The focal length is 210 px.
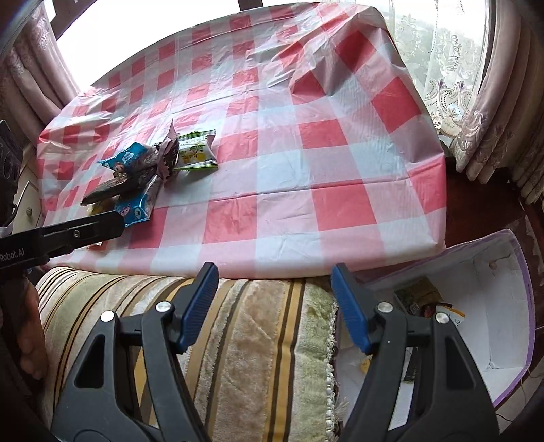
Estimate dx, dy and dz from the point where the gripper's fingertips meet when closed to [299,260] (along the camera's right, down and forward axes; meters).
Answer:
(0.018, 0.005, 0.042)

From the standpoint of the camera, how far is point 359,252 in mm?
166

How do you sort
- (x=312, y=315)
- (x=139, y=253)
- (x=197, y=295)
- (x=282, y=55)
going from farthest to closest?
1. (x=282, y=55)
2. (x=139, y=253)
3. (x=312, y=315)
4. (x=197, y=295)

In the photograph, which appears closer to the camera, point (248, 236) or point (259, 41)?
point (248, 236)

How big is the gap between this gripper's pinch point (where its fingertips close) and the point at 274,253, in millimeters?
48

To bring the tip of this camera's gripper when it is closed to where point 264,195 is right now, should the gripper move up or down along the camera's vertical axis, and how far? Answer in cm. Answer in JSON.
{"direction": "up", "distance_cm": 5.3}

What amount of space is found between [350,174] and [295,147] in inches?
2.95

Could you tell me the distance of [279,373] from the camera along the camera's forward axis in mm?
98

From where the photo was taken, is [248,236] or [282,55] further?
[282,55]

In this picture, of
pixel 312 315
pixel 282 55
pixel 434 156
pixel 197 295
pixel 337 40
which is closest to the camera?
pixel 197 295

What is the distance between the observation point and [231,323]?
120mm

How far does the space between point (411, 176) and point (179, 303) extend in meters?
0.23

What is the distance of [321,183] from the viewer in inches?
8.31

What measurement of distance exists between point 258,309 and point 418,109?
25.9 cm

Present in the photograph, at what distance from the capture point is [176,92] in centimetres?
40.6

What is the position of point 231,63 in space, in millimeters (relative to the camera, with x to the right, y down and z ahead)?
(-103, -344, 389)

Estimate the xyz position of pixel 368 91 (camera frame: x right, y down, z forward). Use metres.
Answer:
(0.124, -0.161, 0.227)

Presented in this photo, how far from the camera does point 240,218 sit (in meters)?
0.20

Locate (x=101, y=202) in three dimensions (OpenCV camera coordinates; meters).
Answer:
(-0.266, -0.013, 0.238)

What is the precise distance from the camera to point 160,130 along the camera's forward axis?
0.34m

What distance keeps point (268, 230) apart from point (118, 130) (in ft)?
1.75

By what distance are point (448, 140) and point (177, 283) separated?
1.31 m

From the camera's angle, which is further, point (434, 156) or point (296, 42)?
point (296, 42)

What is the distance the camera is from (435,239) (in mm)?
156

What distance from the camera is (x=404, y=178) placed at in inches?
7.70

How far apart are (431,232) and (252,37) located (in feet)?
1.77

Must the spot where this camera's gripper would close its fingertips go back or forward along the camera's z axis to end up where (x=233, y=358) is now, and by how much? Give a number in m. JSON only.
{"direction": "back", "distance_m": 0.030}
